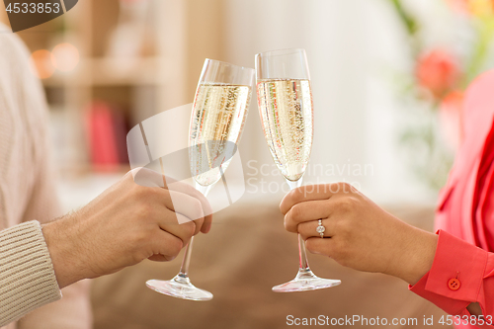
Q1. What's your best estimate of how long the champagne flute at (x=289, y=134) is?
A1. Around 0.222 meters.

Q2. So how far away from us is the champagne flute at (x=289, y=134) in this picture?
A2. Around 0.665 meters.

